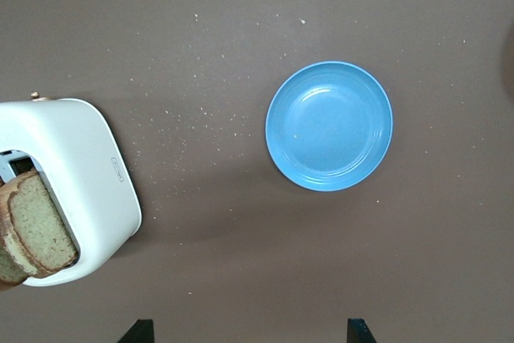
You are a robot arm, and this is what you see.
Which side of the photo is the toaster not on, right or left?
right
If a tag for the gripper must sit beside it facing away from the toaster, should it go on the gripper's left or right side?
right
